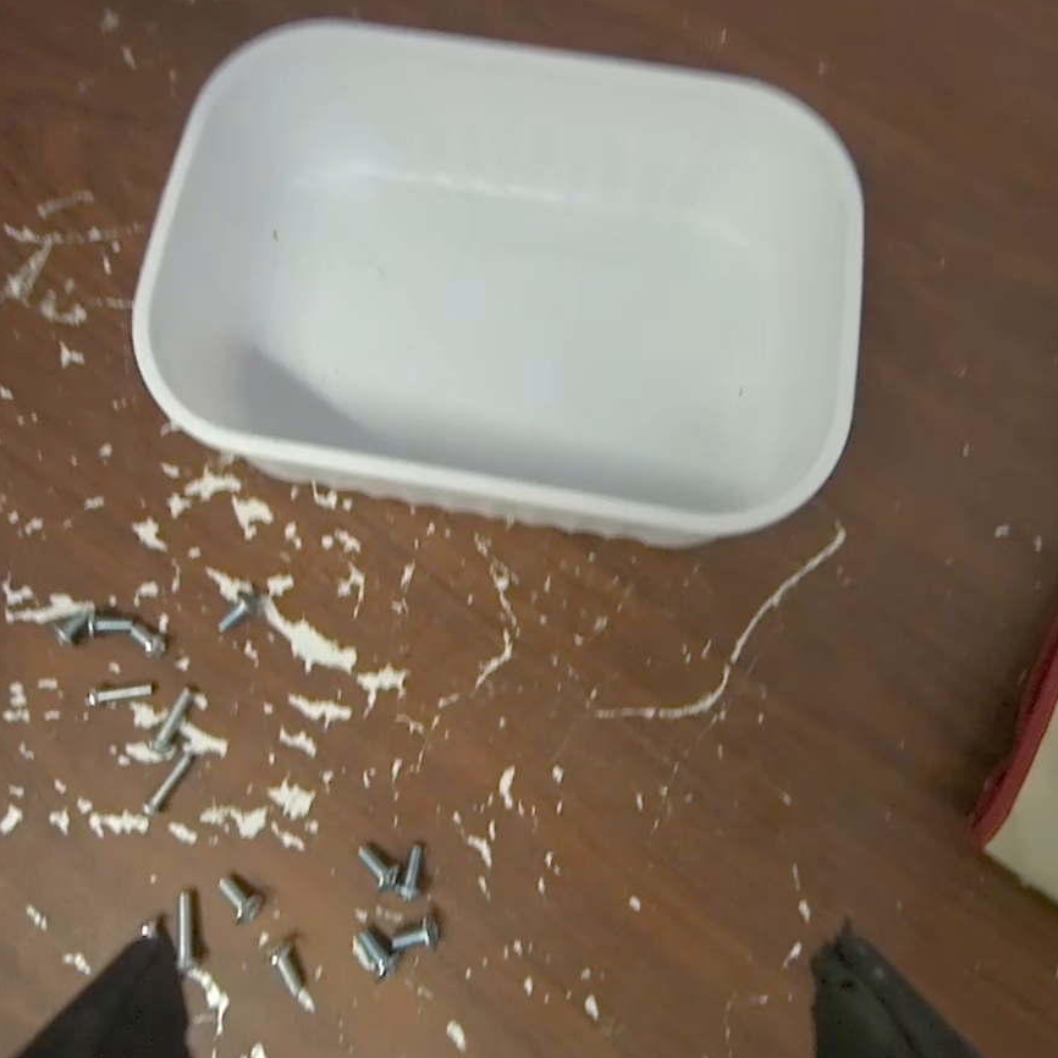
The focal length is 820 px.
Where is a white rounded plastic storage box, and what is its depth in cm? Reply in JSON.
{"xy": [497, 287], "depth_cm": 35.3}
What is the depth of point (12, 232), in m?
0.36
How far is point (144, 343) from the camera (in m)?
0.27
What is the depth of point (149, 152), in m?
0.37
